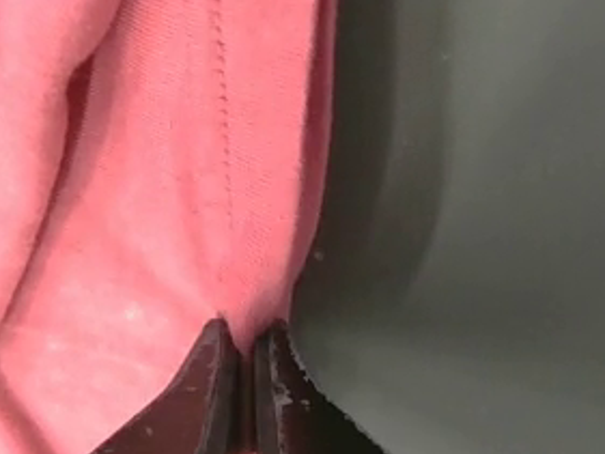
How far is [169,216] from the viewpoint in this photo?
0.135 metres

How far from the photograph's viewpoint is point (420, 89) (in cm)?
13.1

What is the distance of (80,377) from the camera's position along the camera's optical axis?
15.7 cm

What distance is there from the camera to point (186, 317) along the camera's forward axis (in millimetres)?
142

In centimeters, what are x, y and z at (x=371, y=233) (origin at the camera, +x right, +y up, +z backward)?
(1.1, -0.1, -14.2)

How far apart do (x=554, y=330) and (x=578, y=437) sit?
1.8 centimetres

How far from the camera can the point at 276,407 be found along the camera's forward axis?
10.2cm

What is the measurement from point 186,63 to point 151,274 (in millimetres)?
37

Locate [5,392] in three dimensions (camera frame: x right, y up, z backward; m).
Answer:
(-0.059, -0.033, -0.164)

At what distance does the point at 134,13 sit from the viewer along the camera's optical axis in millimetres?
125

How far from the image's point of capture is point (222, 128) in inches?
4.91

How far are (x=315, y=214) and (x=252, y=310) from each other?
1.8 cm

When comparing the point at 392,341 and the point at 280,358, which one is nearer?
the point at 280,358

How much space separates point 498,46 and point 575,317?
42 millimetres

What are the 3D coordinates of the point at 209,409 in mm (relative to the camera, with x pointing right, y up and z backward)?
(-11, -22, -100)

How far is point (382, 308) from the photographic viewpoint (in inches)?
5.69

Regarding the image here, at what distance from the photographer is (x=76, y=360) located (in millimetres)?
155

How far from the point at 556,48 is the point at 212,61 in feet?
0.161

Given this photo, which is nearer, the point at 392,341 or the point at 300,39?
the point at 300,39

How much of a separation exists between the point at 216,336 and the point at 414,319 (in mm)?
34
